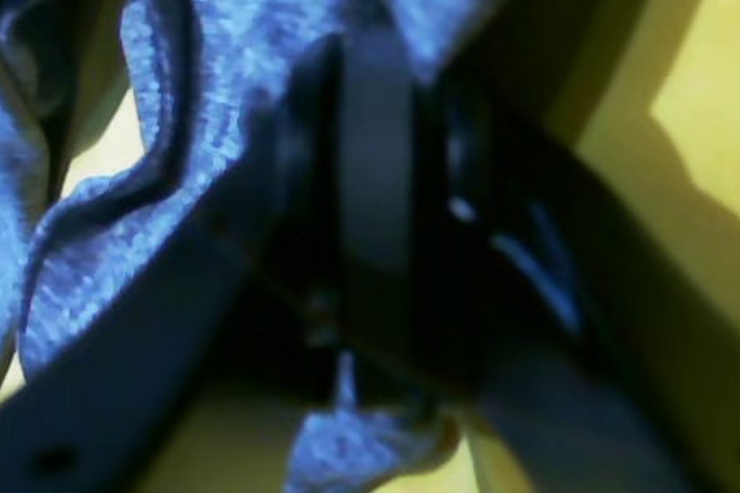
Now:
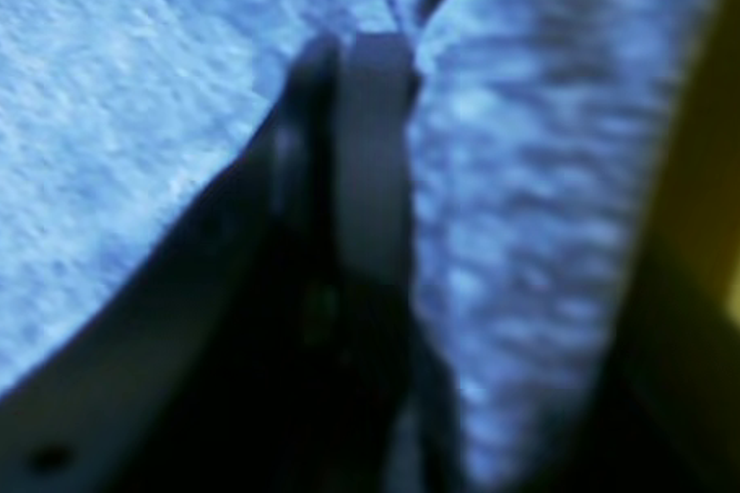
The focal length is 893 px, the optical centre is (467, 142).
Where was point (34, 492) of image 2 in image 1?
on the gripper
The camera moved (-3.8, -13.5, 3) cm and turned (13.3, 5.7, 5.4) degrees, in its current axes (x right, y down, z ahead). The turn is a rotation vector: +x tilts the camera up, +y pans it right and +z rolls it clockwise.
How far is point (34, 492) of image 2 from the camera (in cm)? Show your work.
Match in image 1: it moves with the camera, so can't triangulate
Estimated depth ≈ 5.4 cm
